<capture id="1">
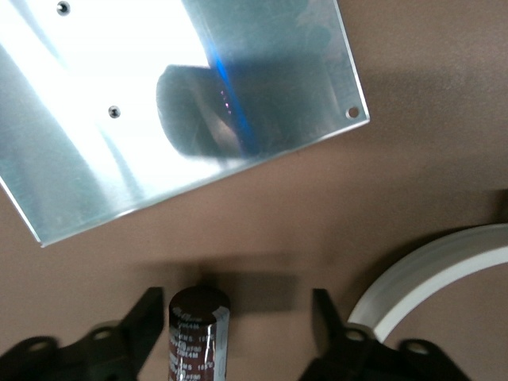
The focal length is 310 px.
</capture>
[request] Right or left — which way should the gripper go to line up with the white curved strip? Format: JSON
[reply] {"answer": "right"}
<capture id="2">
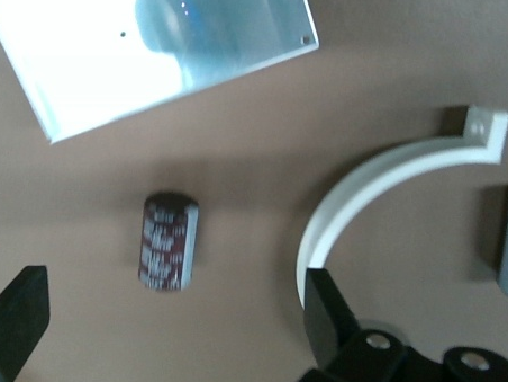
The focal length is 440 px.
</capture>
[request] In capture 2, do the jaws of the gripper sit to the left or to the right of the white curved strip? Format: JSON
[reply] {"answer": "left"}
